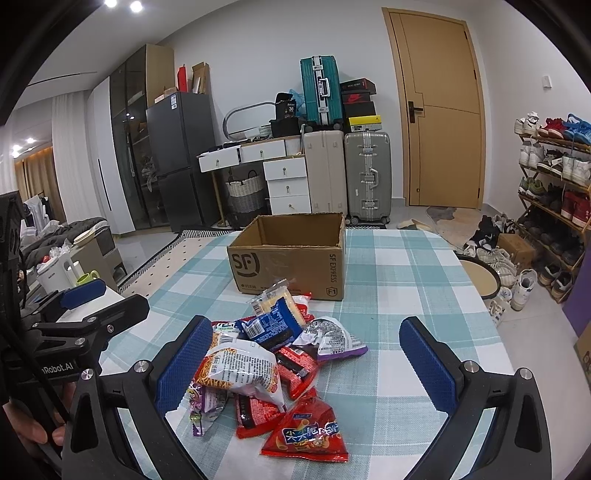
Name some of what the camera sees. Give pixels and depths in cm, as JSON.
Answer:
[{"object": "red chip bag", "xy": [308, 434], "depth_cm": 16.4}, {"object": "blue biscuit pack", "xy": [272, 327], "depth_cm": 28.2}]

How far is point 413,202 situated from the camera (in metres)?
2.152

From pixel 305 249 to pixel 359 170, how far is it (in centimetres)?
149.0

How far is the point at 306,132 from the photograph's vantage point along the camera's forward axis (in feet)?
5.295

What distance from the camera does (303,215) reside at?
0.488 metres

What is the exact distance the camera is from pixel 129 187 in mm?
2159

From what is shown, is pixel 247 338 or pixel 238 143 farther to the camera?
pixel 238 143

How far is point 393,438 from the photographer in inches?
6.67

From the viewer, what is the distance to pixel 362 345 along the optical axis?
0.280m

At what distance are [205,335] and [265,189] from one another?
6.836 feet

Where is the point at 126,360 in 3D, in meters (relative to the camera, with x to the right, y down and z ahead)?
(-0.319, 0.186, 0.279)

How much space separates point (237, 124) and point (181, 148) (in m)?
0.640

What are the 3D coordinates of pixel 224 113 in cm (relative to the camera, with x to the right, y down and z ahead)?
(-87.6, -154.3, 199.1)

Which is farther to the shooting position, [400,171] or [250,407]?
[400,171]

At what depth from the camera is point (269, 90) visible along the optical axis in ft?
5.959

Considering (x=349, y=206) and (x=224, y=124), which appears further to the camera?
(x=224, y=124)

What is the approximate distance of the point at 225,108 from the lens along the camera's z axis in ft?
6.439

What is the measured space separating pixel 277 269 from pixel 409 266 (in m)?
0.278
